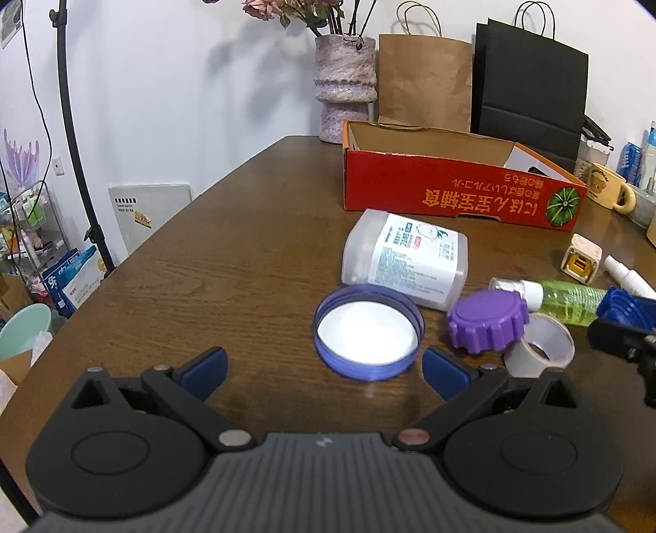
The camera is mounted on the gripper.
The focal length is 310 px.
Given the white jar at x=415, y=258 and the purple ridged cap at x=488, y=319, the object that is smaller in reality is the purple ridged cap.
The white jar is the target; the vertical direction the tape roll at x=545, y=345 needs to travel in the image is up.
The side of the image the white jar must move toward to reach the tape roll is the right.
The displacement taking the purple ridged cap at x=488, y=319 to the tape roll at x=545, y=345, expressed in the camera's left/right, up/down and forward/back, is 55 millimeters to the right, 22 millimeters down and 6 millimeters forward.
